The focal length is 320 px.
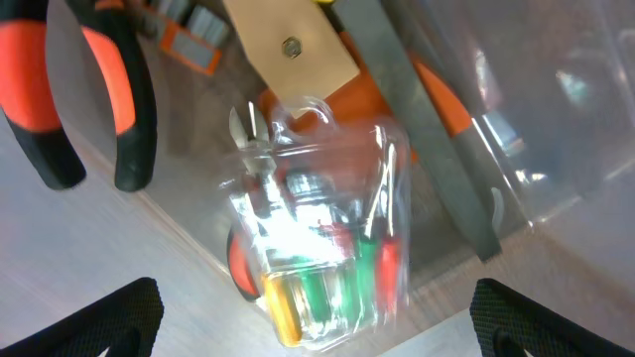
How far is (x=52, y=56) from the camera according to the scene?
14.5cm

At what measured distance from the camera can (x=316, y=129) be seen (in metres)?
0.147

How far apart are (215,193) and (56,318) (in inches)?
5.62

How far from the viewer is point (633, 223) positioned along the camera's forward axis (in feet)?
0.604

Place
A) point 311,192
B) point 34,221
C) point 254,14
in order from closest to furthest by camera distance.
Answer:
point 254,14 < point 311,192 < point 34,221

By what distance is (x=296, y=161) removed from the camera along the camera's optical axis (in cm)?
14.7

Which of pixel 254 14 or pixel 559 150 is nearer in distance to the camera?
pixel 254 14

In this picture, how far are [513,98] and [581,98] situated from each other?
0.112 ft

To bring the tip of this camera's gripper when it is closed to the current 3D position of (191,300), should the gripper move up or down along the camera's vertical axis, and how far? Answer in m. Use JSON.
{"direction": "down", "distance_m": 0.043}

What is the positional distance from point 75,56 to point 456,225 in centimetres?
20.8

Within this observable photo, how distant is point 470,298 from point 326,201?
0.418 feet

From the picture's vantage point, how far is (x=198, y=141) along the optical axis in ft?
0.529

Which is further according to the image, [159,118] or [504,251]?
[504,251]

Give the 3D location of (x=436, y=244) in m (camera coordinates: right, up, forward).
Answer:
(0.071, -0.039, 0.187)

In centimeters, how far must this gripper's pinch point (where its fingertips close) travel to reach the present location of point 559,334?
5.8

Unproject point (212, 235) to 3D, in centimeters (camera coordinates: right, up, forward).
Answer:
(-5.8, -3.3, 18.2)

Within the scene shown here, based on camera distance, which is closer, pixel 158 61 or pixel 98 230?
pixel 158 61

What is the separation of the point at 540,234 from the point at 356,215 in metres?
0.118

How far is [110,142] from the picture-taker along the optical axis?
0.528ft

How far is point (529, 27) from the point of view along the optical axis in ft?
0.472

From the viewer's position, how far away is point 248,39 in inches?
5.17

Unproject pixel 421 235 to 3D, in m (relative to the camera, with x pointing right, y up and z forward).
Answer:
(0.061, -0.033, 0.184)

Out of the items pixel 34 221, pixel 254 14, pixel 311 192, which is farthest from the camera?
pixel 34 221

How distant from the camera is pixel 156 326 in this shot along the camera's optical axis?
95mm

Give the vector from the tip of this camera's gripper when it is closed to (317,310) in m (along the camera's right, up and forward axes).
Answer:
(0.002, -0.034, 0.070)

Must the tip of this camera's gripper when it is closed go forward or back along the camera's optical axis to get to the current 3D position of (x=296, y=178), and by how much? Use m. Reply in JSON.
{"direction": "forward", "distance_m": 0.053}

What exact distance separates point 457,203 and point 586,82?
3.26 inches
